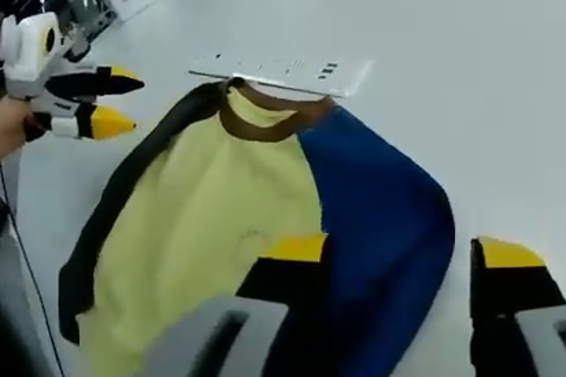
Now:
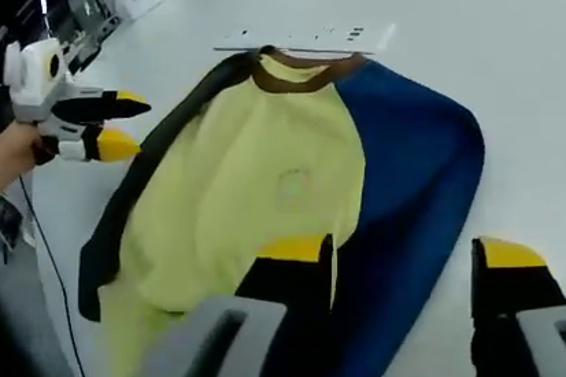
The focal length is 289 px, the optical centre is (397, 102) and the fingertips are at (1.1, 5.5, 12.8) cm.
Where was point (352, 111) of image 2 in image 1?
[315, 171]
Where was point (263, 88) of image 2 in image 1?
[228, 129]
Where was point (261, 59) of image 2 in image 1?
[229, 93]
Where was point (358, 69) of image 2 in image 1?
[325, 118]
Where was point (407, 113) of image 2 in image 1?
[373, 179]
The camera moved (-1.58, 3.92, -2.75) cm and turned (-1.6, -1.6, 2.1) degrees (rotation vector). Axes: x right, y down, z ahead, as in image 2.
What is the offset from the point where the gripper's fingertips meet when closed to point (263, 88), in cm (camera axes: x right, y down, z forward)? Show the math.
Match in image 1: (228, 129)
Lens distortion: too large to triangulate
Depth ~ 27.4 cm
Right of the camera ~ -13.8 cm
Down from the camera ~ -1.4 cm
Offset = (right, down, depth) - fingertips = (-13.8, -1.4, 27.4) - (1.1, 5.5, 12.8) = (-14.9, -6.9, 14.6) cm
If I closed now, would that point be between the fingertips? no
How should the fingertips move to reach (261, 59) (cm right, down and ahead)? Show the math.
Match in image 1: (229, 93)
Lens distortion: too large to triangulate
Depth ~ 30.0 cm
Right of the camera ~ -15.6 cm
Down from the camera ~ -4.9 cm
Offset = (right, down, depth) - fingertips = (-15.6, -4.9, 30.0) - (1.1, 5.5, 12.8) = (-16.7, -10.4, 17.2) cm
If I closed now, would that point be between the fingertips? no
